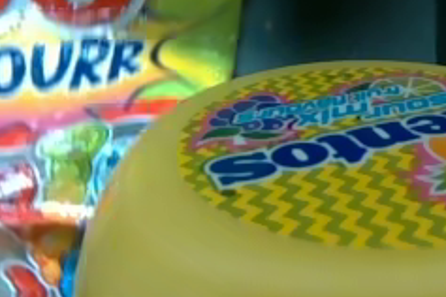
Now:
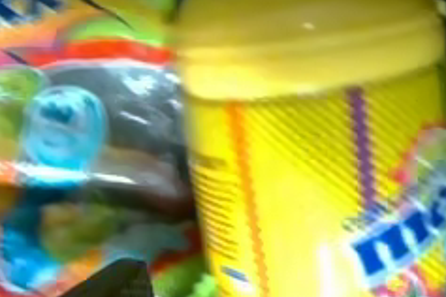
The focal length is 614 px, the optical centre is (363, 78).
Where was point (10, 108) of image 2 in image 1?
[79, 157]
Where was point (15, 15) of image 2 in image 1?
[98, 78]
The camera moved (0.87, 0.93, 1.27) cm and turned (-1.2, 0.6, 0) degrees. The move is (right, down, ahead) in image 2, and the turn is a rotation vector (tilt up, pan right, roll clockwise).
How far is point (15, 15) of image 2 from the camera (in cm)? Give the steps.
Same point in image 1: (98, 78)
Lens distortion: small
Without the rotation = (98, 78) rotated by (1.2, -0.6, 0) degrees = (90, 65)
Shift in x = 90 - 15 = 75 px
Pixels from centre = 90 - 363 = -273 px
Depth = (focal length * move right - pixels from centre * move ahead) / shift = (614 * 0.87 - (-273) * 1.27) / 75 = (534.18 - (-346.71)) / 75 = 880.89 / 75 = 11.7 cm
